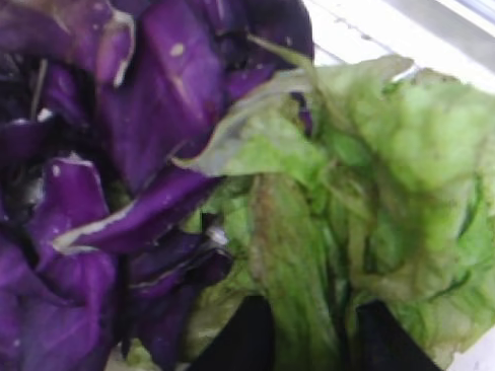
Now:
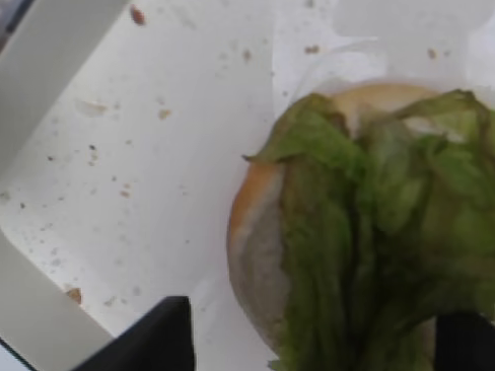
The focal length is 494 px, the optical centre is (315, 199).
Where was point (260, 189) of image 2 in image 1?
out of view
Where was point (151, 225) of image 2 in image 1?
out of view
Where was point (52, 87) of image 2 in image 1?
out of view
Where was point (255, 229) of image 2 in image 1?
out of view
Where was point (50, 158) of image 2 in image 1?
out of view
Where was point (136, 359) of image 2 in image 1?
on the gripper
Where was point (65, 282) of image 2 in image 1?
out of view
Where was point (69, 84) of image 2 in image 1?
out of view
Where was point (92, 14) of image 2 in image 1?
out of view
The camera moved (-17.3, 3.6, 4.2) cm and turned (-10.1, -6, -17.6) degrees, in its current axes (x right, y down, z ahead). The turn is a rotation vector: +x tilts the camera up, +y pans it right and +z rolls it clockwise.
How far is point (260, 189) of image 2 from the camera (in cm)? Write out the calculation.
In image 1: out of view, so can't triangulate
Depth ≈ 13.7 cm
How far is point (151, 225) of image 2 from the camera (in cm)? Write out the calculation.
In image 1: out of view, so can't triangulate
Depth ≈ 16.6 cm
